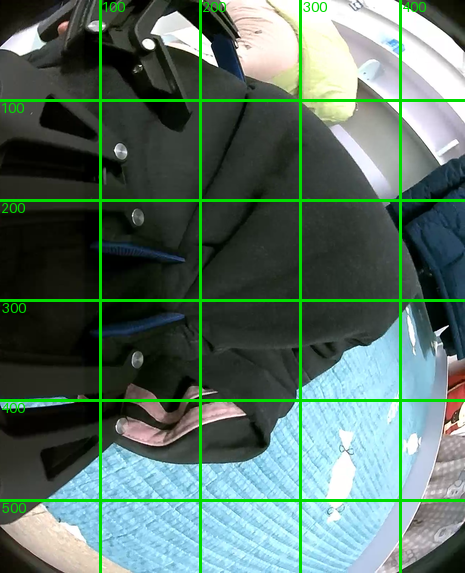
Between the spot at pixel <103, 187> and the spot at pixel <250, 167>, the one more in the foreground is the spot at pixel <103, 187>.
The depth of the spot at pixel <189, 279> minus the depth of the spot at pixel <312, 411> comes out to -11.6 cm.
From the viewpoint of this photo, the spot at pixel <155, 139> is 10.8 cm away.
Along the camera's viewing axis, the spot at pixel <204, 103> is 11.1 cm out.
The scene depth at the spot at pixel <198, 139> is 11.9 cm.
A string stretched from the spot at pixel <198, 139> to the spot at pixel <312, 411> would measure 31.7 cm.
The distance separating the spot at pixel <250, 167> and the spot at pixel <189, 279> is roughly 7.8 cm.
